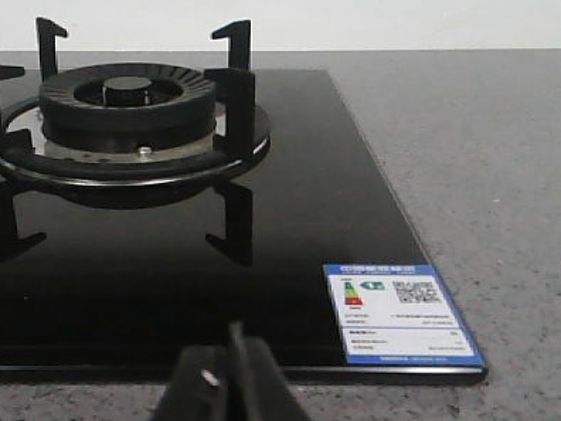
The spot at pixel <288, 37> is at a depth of 709 millimetres.
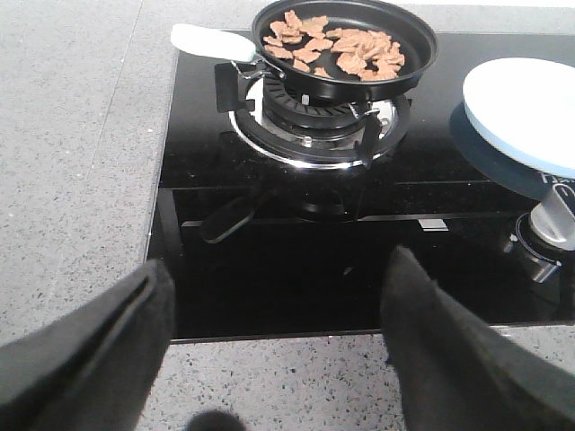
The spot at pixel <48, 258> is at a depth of 320 millimetres.
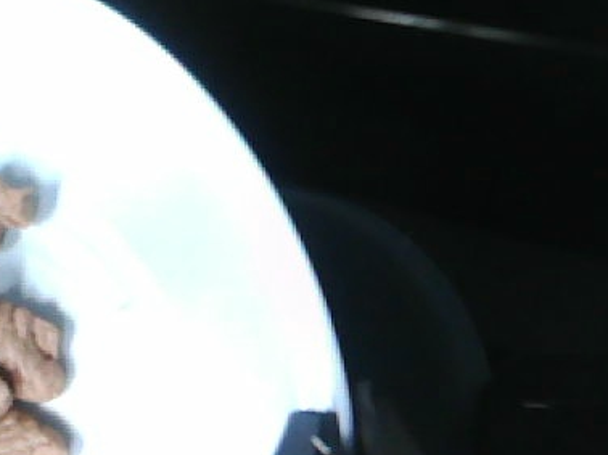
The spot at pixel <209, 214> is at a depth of 127 millimetres.
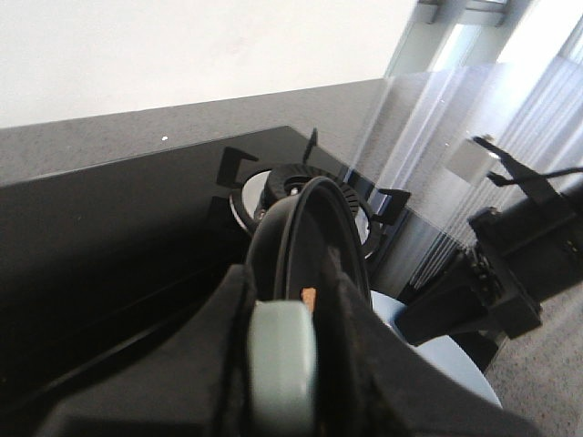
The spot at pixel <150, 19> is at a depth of 543 millimetres.
